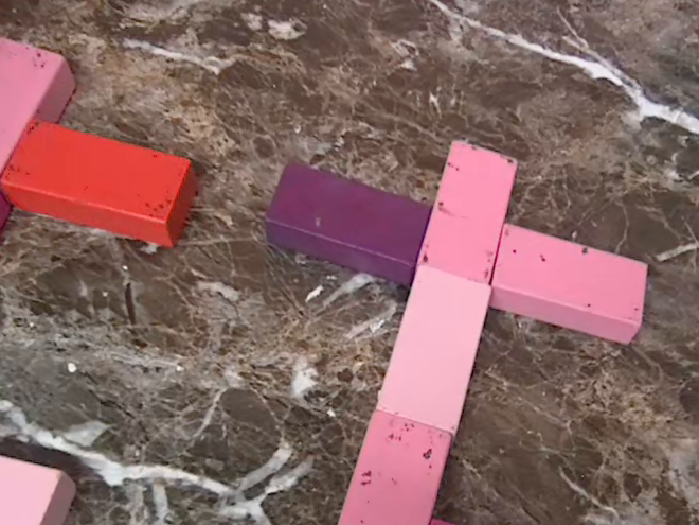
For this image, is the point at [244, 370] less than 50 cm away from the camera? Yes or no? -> Yes
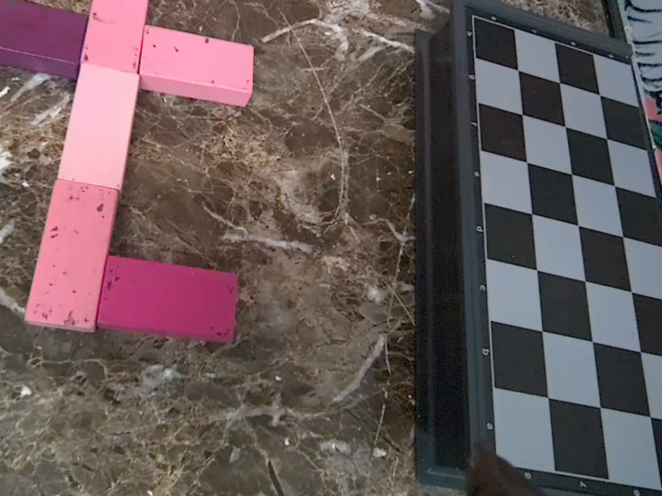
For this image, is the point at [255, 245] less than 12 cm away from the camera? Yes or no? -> No
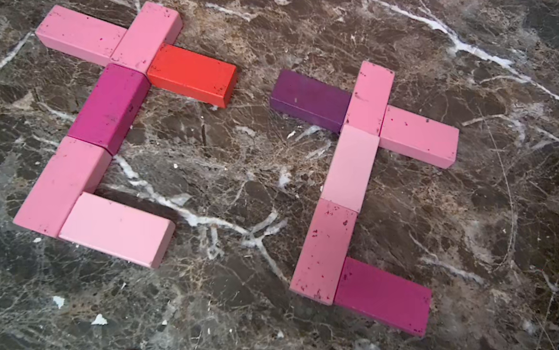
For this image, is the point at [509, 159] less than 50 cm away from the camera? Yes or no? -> Yes
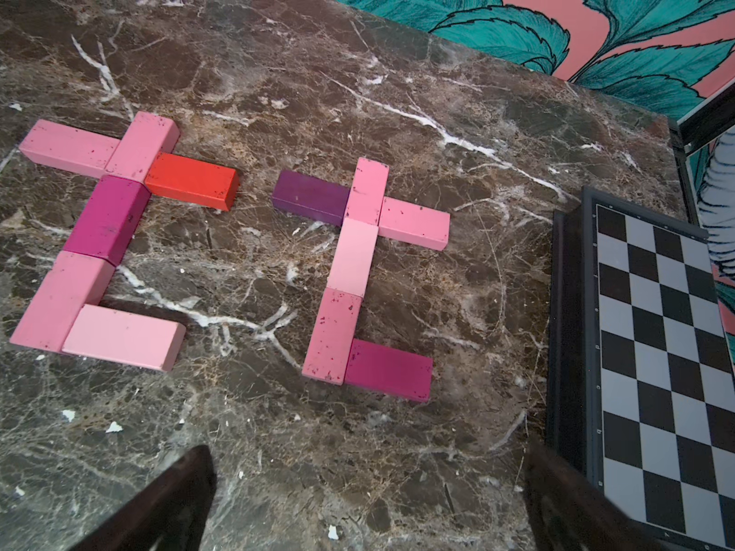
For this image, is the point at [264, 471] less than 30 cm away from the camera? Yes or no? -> Yes
